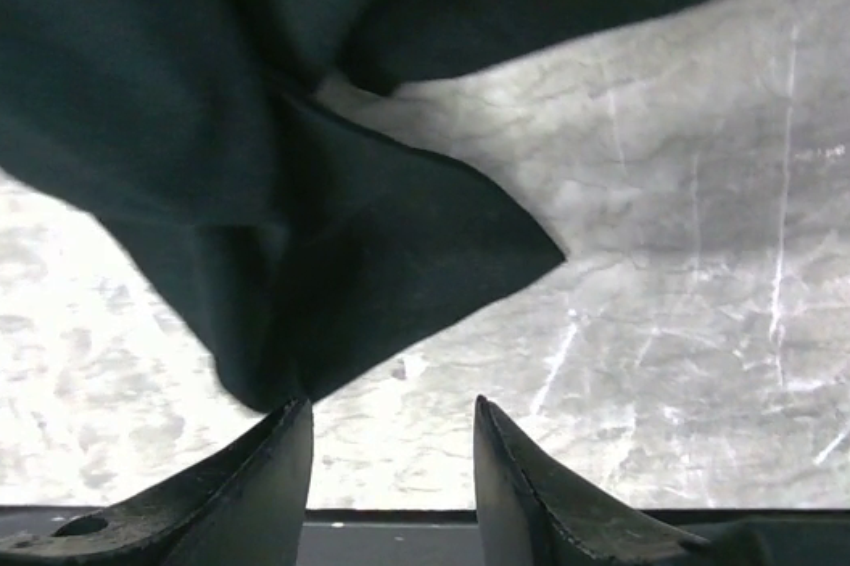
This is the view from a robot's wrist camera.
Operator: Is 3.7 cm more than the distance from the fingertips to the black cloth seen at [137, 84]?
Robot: No.
